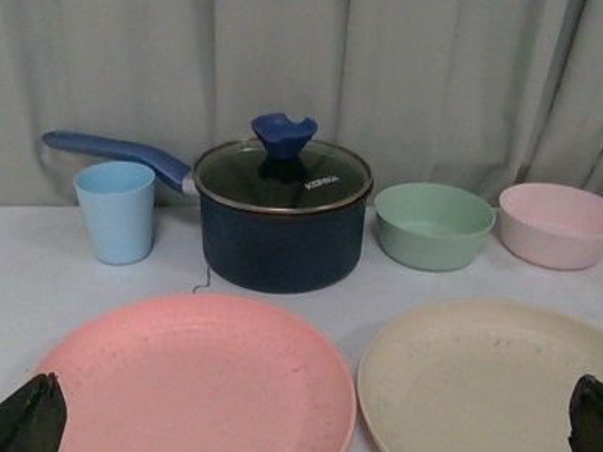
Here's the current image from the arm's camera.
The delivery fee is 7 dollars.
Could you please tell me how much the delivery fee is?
7 dollars

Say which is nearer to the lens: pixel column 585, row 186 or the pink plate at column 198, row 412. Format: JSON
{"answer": "pink plate at column 198, row 412"}

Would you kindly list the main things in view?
Cup, lidded pot, two bowls, two plates, curtain, gripper tips

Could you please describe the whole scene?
A dark blue pot with a glass lid and a long handle stands on a white surface, with a light blue cup to its left and green and pink bowls to its right. A pink plate and a cream plate lie in front, and a grey curtain hangs behind. Dark gripper tips show at the lower left and right edges.

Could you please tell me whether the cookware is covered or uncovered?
Covered

